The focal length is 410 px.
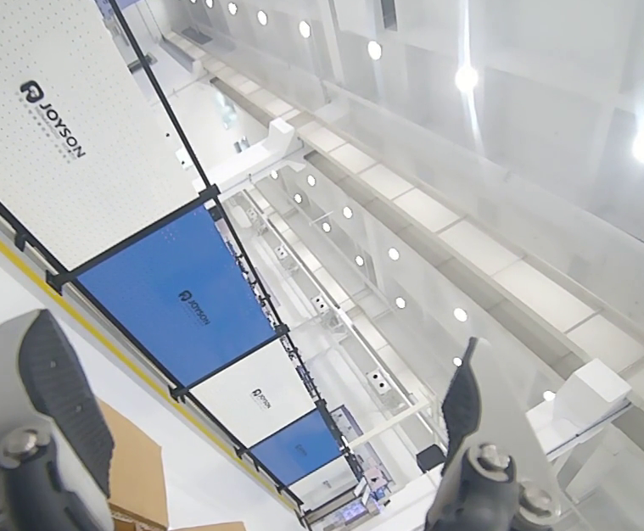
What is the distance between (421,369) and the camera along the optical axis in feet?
26.455

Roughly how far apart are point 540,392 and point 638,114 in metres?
3.883

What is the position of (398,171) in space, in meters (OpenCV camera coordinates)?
(1.371, -1.688, 7.932)

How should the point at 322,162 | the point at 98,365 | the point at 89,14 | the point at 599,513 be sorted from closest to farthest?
the point at 89,14
the point at 98,365
the point at 599,513
the point at 322,162

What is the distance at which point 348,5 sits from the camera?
21.984 feet

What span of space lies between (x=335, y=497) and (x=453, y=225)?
185.27 inches

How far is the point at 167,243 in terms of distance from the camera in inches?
100.95

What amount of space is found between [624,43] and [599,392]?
3.685m

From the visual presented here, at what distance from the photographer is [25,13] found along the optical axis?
1665mm

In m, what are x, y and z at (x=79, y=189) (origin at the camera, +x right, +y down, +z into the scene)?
(-1.328, -0.433, 2.127)

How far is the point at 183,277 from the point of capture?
2762mm

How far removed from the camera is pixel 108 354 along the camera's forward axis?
2484 mm

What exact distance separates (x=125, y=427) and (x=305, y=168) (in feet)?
28.598

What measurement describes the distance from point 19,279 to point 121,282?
67.0 centimetres

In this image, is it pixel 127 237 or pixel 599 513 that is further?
pixel 599 513

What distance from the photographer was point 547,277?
20.158 ft

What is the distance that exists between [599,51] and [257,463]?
588.2 cm

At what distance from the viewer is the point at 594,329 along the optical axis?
5465mm

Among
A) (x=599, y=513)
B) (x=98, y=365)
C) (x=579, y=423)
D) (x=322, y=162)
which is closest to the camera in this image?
(x=98, y=365)

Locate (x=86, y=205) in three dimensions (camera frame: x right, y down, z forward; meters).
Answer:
(-1.329, -0.354, 2.189)

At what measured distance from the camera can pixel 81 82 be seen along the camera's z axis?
6.230ft

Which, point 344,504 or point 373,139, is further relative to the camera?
point 373,139
